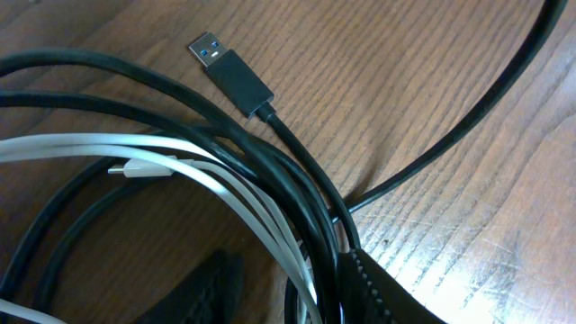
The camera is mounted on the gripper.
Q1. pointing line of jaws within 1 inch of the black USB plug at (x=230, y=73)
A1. no

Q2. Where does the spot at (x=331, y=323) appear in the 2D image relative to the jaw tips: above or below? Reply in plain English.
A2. The spot at (x=331, y=323) appears below the jaw tips in the 2D image.

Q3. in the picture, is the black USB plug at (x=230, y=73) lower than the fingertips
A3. No.

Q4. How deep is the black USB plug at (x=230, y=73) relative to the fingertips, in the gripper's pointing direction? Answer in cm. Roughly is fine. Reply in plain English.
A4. Moving straight along its axis, the tool tip reaches the level of the black USB plug at (x=230, y=73) after 6 centimetres.

